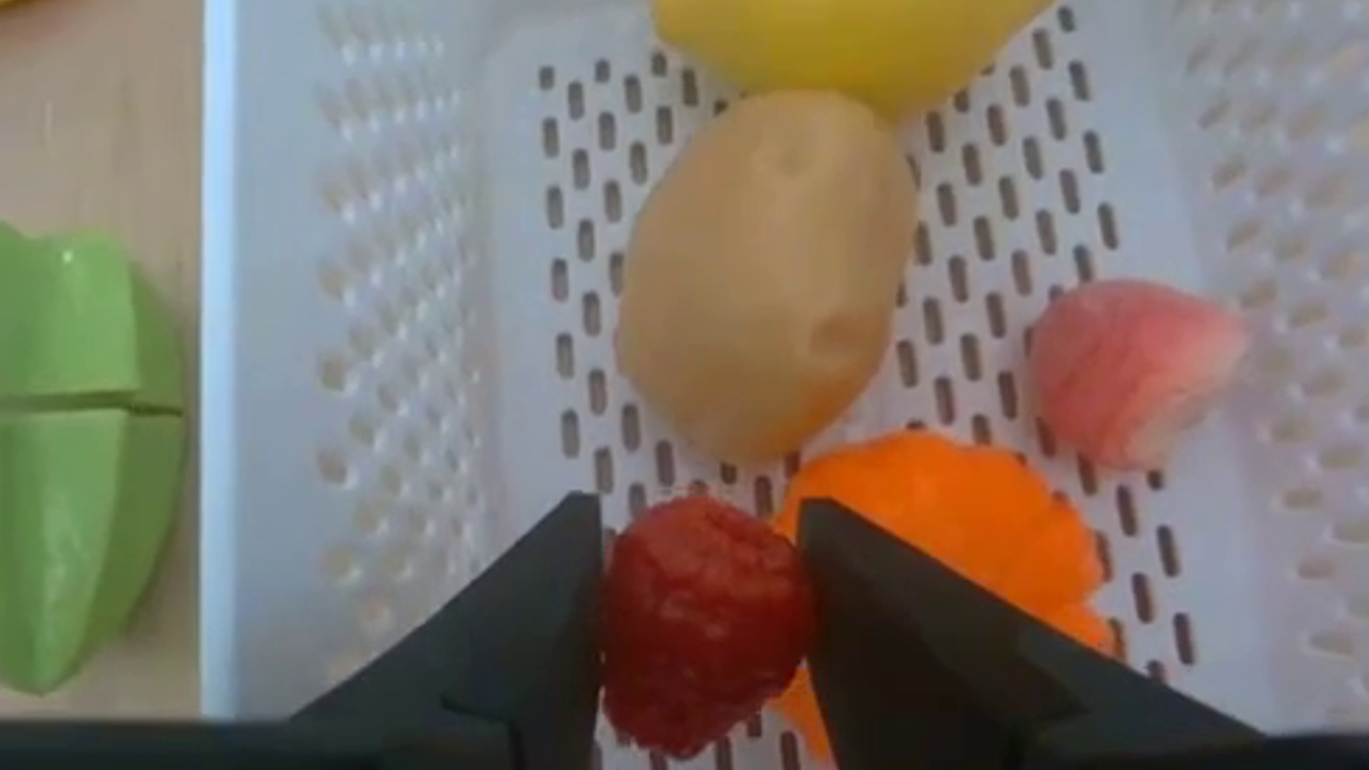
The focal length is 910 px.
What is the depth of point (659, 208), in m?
0.149
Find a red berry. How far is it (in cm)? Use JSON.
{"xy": [706, 589], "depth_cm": 9.3}
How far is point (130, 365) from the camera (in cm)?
14.6
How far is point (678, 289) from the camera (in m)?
0.141
